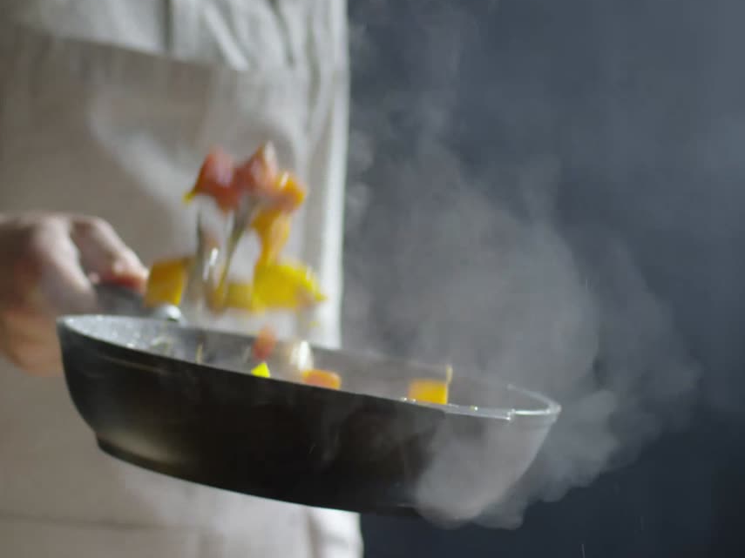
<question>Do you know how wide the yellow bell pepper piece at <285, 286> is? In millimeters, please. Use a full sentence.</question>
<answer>For the yellow bell pepper piece at <285, 286>, the width is 28 millimeters.</answer>
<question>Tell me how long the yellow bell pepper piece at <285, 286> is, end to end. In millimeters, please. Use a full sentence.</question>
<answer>In real life, the yellow bell pepper piece at <285, 286> is about 45 millimeters long.</answer>
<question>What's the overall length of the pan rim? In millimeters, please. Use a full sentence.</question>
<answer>The true length of the pan rim, not its pixel size, is 252 millimeters.</answer>
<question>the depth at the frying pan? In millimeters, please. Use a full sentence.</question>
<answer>The z-distance from the camera to the frying pan is 759 millimeters.</answer>
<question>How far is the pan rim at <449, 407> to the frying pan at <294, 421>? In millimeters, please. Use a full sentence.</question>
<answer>The estimated distance from the frying pan at <294, 421> to the pan rim at <449, 407> is 75 millimeters.</answer>
